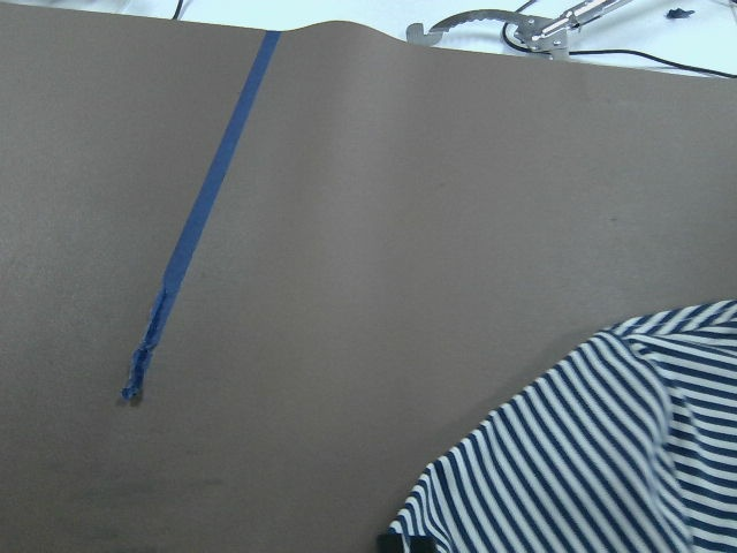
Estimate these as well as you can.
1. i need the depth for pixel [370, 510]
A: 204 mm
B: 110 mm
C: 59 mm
A
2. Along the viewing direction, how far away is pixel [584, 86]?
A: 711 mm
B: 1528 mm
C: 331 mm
C
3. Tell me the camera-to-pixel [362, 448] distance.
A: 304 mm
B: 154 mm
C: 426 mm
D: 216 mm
D
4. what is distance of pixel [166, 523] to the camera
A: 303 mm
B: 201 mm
B
